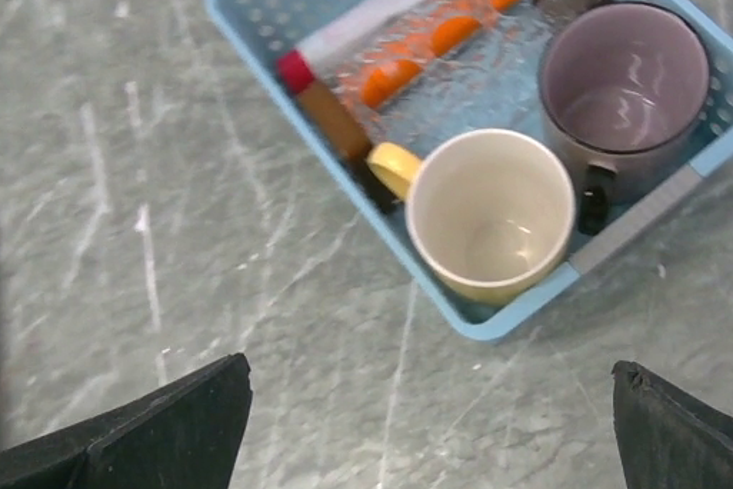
The real-world width of the yellow mug near (486, 192) is close to 3.2 inches.
The distance of the purple mug near (626, 73) from the orange tube near (395, 73) is about 5.6 inches.
The yellow mug near (486, 192) has a depth from the camera of 13.4 inches.
